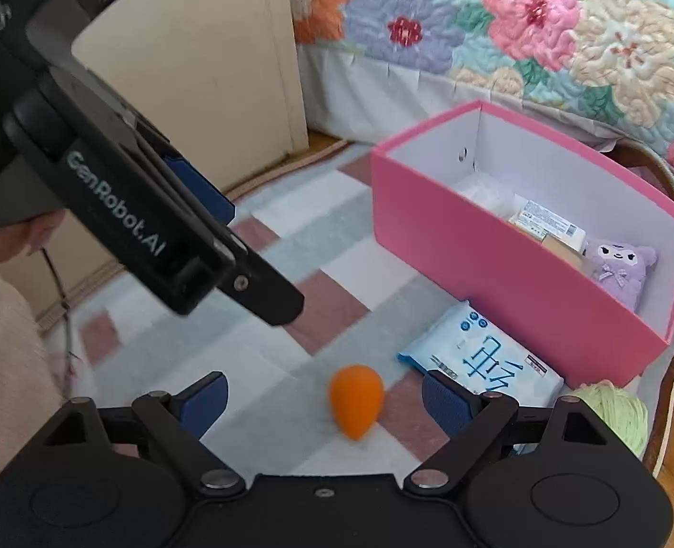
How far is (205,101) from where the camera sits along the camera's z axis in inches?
14.56

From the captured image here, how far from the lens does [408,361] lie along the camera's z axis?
26.9 centimetres

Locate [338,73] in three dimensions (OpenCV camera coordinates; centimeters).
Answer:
(0.4, -30.1, 47.1)

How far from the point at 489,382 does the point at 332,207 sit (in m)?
0.265

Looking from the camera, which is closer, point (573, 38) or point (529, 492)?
point (529, 492)

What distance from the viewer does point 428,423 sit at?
244 millimetres

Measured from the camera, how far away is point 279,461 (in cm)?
23.2

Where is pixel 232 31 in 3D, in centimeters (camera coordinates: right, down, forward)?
(-12.0, -28.9, 33.5)

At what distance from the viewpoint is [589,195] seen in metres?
0.316

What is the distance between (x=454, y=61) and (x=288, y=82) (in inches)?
8.94

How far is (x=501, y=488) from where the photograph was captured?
4.8 cm

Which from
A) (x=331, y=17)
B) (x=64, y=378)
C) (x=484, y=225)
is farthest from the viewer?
(x=331, y=17)

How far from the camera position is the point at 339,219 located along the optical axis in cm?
40.1

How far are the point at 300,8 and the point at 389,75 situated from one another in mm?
169

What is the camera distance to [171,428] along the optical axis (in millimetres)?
67

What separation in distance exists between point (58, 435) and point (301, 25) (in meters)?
0.563

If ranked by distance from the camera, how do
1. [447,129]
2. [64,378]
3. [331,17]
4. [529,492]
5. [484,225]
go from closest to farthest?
[529,492], [484,225], [64,378], [447,129], [331,17]

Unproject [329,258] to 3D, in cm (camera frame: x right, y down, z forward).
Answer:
(-0.8, -1.5, 36.1)

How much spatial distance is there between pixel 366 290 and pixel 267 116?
11.13 inches

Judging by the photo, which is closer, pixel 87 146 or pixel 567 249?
pixel 87 146

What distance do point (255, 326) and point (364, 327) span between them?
9.8 cm

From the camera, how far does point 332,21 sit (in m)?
0.412

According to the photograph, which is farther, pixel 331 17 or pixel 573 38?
pixel 331 17
